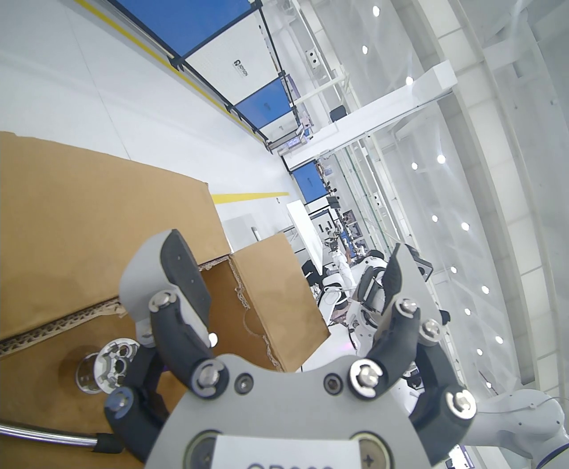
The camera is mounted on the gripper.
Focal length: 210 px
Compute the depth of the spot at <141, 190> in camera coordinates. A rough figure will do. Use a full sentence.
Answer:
The spot at <141, 190> has a depth from the camera of 0.2 m.
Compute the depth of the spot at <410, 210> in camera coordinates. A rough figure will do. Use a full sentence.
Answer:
The spot at <410, 210> has a depth from the camera of 8.1 m.
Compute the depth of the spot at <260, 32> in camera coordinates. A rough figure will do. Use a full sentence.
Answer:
The spot at <260, 32> has a depth from the camera of 2.3 m.
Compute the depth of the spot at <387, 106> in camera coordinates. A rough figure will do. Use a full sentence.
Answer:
The spot at <387, 106> has a depth from the camera of 6.4 m.
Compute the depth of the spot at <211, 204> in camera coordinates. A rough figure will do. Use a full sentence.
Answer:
The spot at <211, 204> has a depth from the camera of 0.3 m.
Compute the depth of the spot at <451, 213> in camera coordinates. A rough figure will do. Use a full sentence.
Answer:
The spot at <451, 213> has a depth from the camera of 7.4 m.
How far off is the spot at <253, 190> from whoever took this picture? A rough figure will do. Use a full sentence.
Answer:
Seen from the camera, the spot at <253, 190> lies at a depth of 3.2 m.
